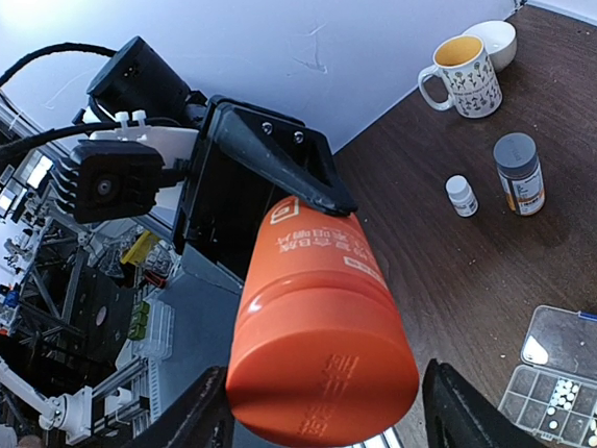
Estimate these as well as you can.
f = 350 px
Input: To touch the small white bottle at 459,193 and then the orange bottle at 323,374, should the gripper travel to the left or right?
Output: left
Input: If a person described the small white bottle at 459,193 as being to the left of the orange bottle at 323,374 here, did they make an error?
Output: yes
